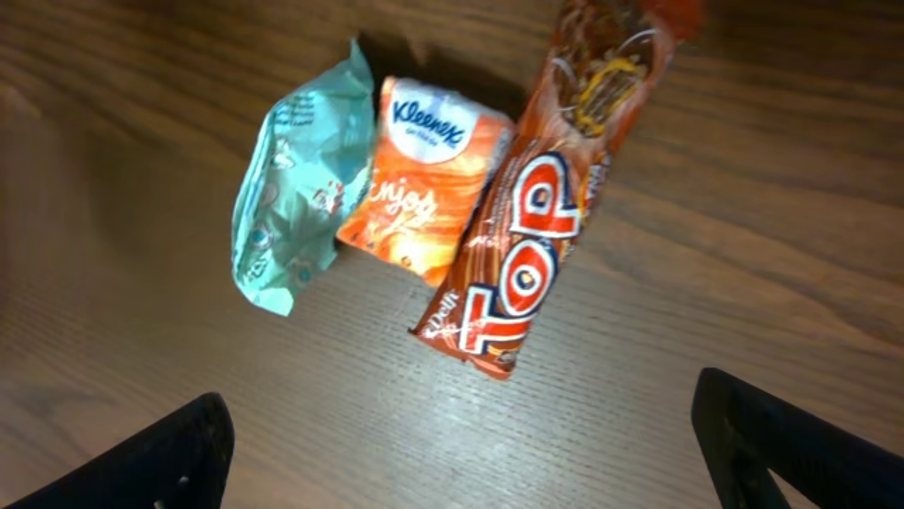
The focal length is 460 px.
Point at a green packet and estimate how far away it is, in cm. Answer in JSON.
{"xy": [302, 191], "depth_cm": 18.9}
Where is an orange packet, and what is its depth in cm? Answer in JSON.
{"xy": [444, 136], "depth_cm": 17.3}
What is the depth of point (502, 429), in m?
0.228
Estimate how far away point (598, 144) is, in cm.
16.4
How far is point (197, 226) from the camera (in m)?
0.260
